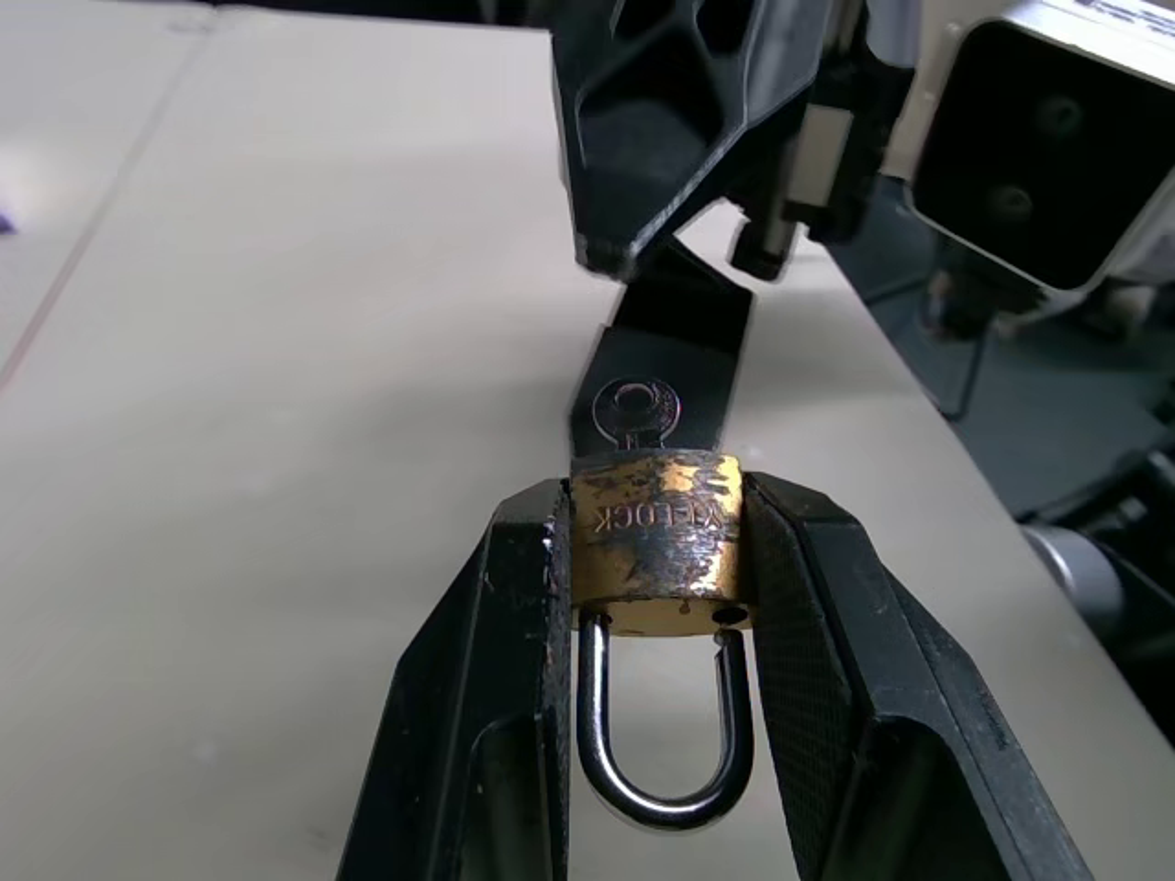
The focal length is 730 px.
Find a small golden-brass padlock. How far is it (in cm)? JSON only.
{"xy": [654, 533], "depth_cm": 9.0}
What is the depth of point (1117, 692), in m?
0.233
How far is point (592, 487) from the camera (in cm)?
9.5
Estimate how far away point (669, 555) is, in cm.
8.8
